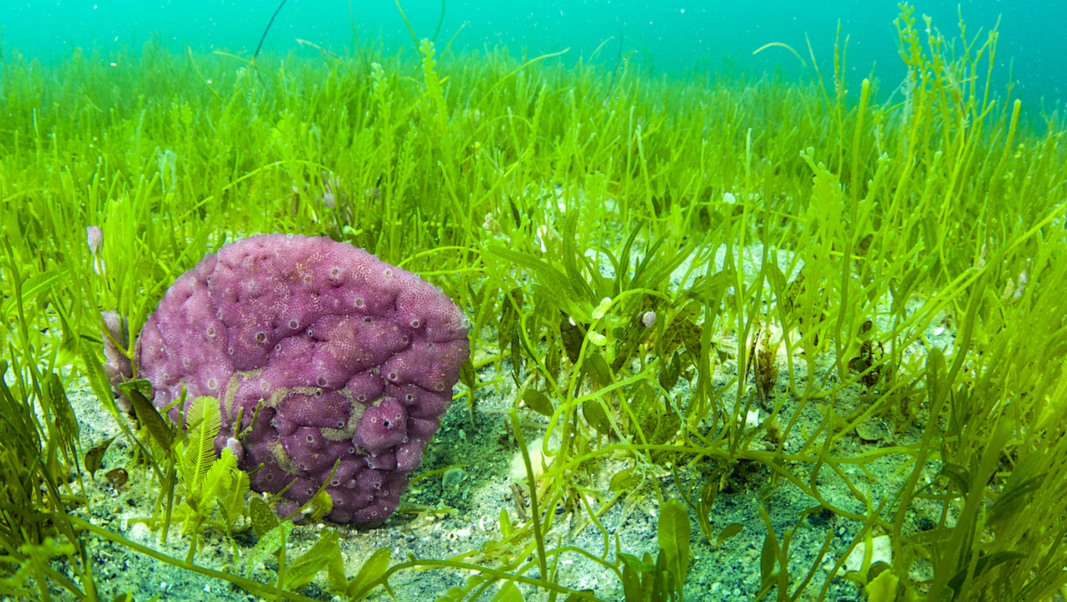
Please report the distance between the lens and the spot at (327, 409).
A: 351 mm
B: 740 mm
Answer:
A: 351 mm
Looking at this photo, what's the depth of the purple sponge?
A: 352 mm
B: 707 mm
Answer:
A: 352 mm
I need to know if the spot at (332, 350) is closer than 200 mm to the camera.
A: No
B: Yes
Answer:
A: No
Does the spot at (767, 498) or the spot at (498, 381) sit farther from the camera?
A: the spot at (498, 381)
B: the spot at (767, 498)
Answer:
A: the spot at (498, 381)
Let me check the distance from the purple sponge at (310, 366) to the spot at (498, 381).
A: 139 mm
B: 670 mm
C: 63 mm
D: 305 mm
Answer:
A: 139 mm
